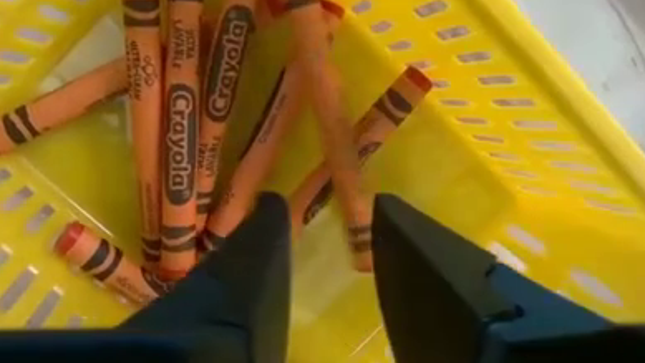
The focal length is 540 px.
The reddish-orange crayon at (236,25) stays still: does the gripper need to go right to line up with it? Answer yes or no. no
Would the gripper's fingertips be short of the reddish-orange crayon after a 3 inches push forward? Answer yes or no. no
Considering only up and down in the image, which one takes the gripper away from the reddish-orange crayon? down
